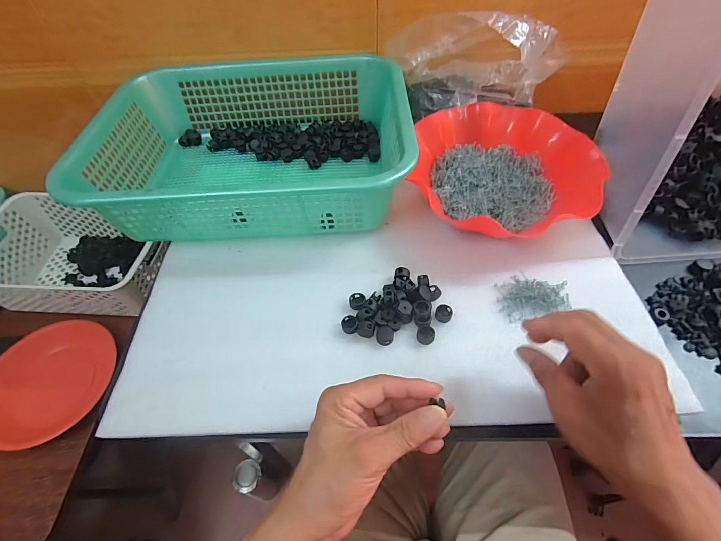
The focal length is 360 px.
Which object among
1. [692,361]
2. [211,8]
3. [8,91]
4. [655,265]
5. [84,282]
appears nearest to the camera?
[692,361]

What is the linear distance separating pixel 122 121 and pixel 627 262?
656 mm

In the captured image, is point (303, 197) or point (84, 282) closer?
point (303, 197)

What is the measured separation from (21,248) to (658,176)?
997mm

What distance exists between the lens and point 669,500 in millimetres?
221

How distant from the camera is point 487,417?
1.034 ft

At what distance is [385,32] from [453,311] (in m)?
0.405

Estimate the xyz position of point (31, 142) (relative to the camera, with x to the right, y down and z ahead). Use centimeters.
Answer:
(-101.1, -39.4, 112.1)

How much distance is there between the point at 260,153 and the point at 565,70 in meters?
0.482

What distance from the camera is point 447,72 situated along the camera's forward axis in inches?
18.61

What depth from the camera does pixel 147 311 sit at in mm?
386

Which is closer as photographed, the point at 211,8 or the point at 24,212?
the point at 211,8

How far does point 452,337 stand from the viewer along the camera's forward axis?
14.31 inches

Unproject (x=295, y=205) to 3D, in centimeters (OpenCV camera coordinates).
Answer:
(-7.0, -6.9, 38.9)

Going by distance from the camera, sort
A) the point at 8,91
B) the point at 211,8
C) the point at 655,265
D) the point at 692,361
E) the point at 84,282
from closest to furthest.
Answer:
the point at 692,361
the point at 655,265
the point at 211,8
the point at 84,282
the point at 8,91

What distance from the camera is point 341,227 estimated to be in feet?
1.411

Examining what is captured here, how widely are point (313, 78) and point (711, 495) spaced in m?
0.605

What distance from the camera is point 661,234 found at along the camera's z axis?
1.418ft

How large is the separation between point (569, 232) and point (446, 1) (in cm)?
34.1

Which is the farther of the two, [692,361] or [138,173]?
[138,173]

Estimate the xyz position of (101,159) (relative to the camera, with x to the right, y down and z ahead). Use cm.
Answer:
(-31.6, -13.5, 44.5)

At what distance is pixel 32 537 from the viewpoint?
0.461 metres

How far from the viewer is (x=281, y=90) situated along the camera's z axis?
0.559 metres
